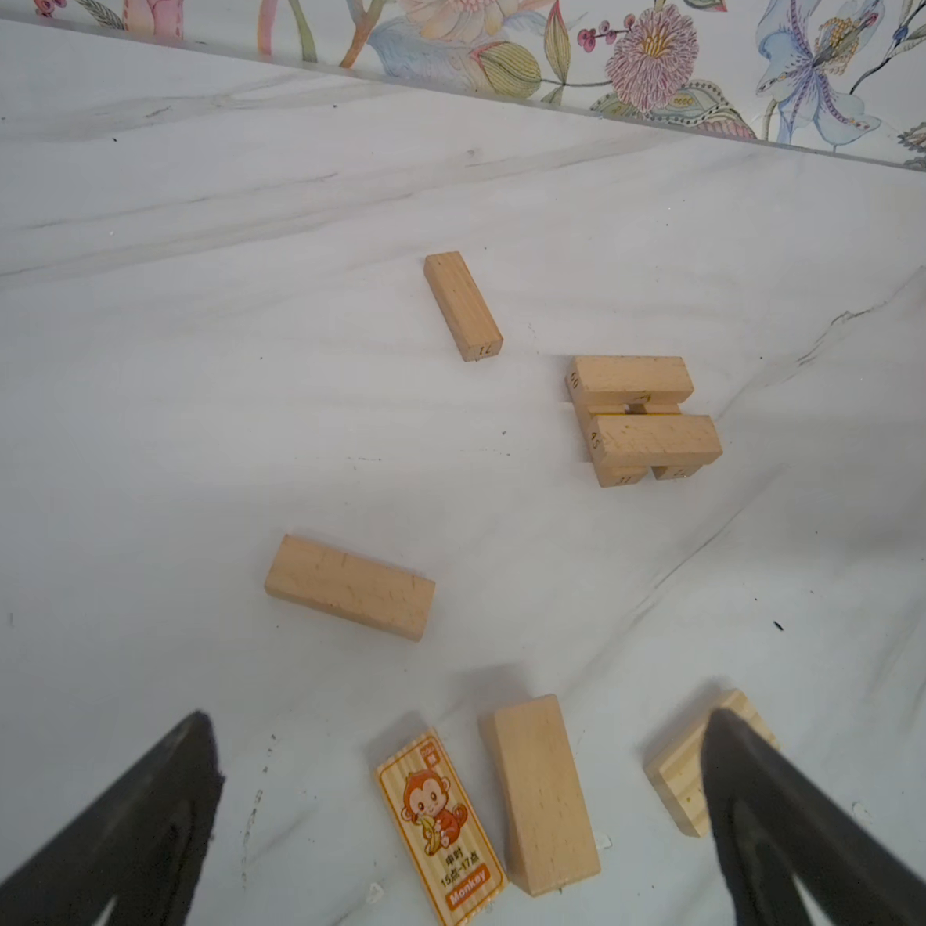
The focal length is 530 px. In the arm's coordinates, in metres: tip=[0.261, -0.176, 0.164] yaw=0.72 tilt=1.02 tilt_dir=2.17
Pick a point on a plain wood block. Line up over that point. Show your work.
Plain wood block: at (466, 314)
Spot straight below the gripper: (386, 766)
Error right in the image ≈ 0.035 m
Error up in the image ≈ 0.234 m
Image right, in the arm's axes = (cos(yaw), sin(yaw)) = (cos(0.72), sin(0.72)) = (0.752, 0.659)
Image up, in the arm's axes = (-sin(yaw), cos(yaw)) = (-0.659, 0.752)
Move = error right · image right + error up · image up = 0.035 · (0.752, 0.659) + 0.234 · (-0.659, 0.752) = (-0.128, 0.199) m
Goal = tip + move = (0.261, -0.176) + (-0.128, 0.199) = (0.133, 0.023) m
Distance to move = √((-0.128)² + 0.199²) = 0.237 m
Lined up before the move (within 0.02 m)? 0.237 ≥ 0.02, so no
